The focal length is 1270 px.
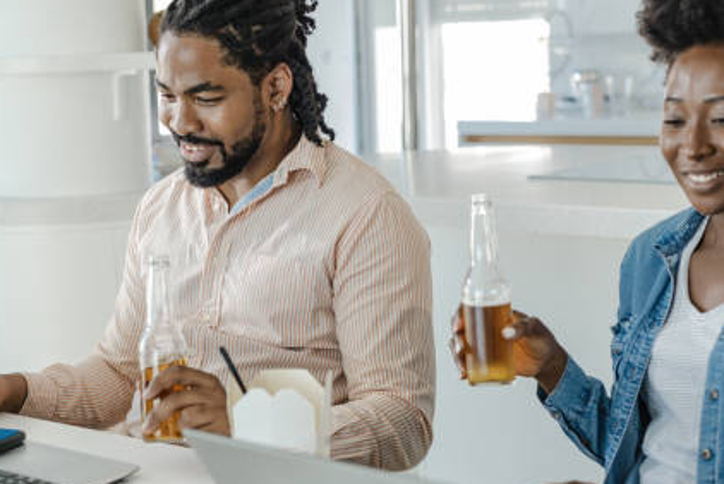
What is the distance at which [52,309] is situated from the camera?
116 inches

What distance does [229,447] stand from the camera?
1.06m

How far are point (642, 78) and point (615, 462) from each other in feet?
15.8

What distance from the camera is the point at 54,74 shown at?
9.58ft

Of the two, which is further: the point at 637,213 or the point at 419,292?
the point at 637,213

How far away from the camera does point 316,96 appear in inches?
81.7

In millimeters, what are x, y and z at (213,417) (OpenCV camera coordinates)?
(-180, 213, 1535)

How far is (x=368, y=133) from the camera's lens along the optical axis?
721 cm

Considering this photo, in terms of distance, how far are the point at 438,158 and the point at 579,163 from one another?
17.0 inches

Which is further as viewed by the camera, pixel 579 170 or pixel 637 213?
pixel 579 170

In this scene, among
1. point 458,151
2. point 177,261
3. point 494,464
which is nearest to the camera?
point 177,261

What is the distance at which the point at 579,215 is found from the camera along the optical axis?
2459 mm

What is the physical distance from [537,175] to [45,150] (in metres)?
1.14

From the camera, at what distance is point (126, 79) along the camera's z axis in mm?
3011

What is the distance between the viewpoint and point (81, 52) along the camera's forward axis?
2.94 metres

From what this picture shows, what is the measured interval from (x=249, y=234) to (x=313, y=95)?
26 centimetres

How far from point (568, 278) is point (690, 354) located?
1002 mm

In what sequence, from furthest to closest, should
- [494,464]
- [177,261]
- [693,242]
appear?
1. [494,464]
2. [177,261]
3. [693,242]

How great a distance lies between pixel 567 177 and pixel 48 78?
1206 millimetres

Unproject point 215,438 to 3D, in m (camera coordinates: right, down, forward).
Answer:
(-0.12, 0.17, 1.07)

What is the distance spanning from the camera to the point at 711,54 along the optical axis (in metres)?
1.56

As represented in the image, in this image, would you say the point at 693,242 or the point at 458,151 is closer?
the point at 693,242

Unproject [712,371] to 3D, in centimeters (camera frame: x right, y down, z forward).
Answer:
(42, 16, 154)
